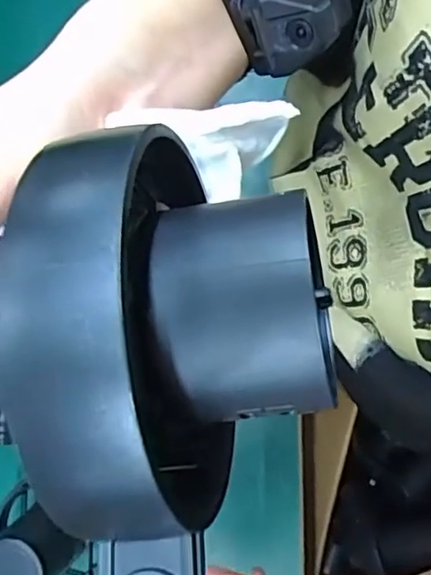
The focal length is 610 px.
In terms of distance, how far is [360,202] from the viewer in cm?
32.3

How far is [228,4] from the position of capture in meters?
0.237

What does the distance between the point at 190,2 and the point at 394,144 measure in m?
0.108

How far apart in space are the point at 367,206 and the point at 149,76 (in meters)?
0.155

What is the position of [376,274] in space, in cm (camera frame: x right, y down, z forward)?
(8.5, -0.9, 31.8)

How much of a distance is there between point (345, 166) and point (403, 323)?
0.089 meters

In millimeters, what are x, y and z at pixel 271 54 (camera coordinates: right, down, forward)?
(22, -92, 230)

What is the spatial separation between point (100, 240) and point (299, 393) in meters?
0.057

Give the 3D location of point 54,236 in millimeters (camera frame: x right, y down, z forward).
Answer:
(-37, -13, 144)

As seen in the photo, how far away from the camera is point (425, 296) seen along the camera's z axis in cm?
28.5

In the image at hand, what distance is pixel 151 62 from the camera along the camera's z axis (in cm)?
20.9

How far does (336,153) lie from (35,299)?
0.228m

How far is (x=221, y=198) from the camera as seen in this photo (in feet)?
0.676

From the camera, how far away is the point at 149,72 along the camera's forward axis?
0.207 metres

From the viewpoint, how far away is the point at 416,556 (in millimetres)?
782

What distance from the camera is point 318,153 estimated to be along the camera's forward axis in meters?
0.340

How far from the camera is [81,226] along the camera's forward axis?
0.143m
